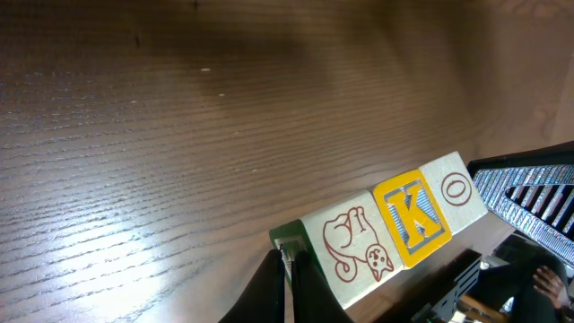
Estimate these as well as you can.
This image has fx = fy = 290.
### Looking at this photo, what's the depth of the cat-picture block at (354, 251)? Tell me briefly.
About 9.2 cm.

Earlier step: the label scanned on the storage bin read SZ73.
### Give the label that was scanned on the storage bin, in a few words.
SZ73

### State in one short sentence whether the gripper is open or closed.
The gripper is open.

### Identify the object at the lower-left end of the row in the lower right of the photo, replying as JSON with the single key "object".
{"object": "block with a cat picture"}

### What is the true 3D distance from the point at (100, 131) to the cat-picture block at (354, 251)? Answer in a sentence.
It comes to 13.5 cm.

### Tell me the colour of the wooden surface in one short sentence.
The wooden surface is brown.

